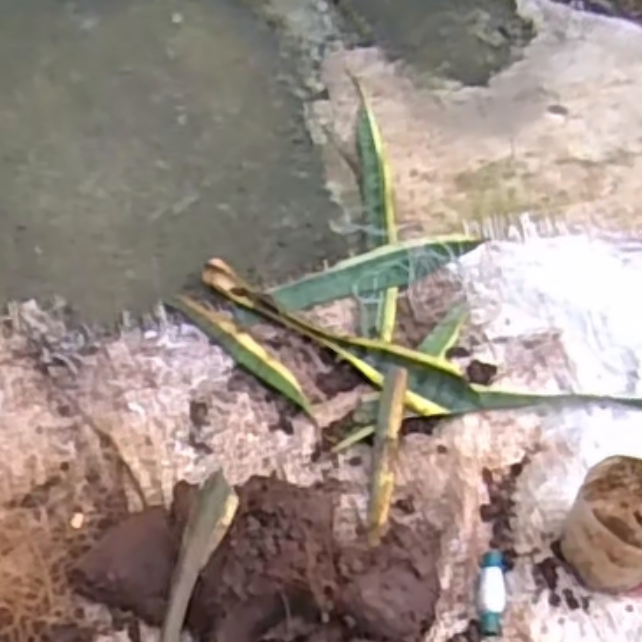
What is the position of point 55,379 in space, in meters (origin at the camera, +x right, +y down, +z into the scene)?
(-0.205, 0.046, 0.782)

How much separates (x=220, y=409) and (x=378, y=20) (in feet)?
1.535

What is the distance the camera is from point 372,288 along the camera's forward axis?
2.738ft

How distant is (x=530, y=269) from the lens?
2.788 ft

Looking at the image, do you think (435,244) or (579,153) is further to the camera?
(579,153)

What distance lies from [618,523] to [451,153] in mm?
377

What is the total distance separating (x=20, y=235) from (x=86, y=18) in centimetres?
27.4

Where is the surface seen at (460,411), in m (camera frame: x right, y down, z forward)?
(0.107, 0.069, 0.769)

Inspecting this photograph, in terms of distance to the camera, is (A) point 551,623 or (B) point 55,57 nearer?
(A) point 551,623

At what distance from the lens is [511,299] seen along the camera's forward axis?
2.746 feet

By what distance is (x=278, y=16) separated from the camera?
1.027 meters

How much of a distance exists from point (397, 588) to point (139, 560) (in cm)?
17.5

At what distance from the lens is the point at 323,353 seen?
2.651 feet

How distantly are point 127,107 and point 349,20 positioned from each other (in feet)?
0.808

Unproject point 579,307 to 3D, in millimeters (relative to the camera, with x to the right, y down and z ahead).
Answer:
(212, -10, 823)

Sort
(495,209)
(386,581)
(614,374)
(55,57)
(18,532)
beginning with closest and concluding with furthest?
(386,581) → (18,532) → (614,374) → (495,209) → (55,57)

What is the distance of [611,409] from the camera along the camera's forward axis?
77.6 cm

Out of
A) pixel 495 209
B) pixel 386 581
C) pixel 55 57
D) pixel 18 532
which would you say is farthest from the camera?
pixel 55 57

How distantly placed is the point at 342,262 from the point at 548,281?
0.563 feet

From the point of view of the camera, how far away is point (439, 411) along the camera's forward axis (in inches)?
30.23

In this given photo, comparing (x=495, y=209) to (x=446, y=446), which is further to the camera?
(x=495, y=209)

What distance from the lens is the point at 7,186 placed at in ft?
2.937

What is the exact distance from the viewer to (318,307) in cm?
83.4
